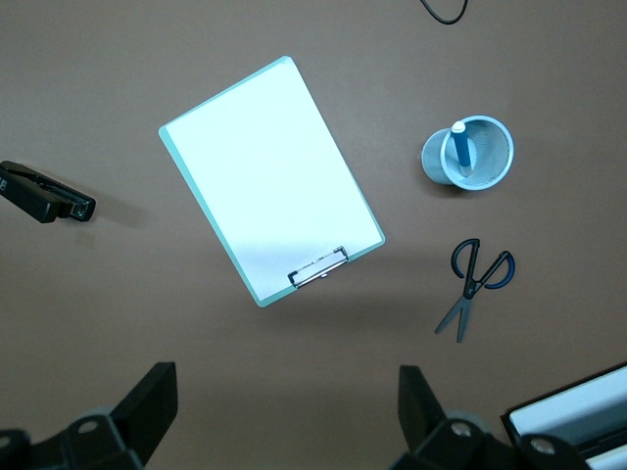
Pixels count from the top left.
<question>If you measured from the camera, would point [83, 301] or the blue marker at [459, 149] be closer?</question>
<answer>The blue marker at [459, 149]</answer>
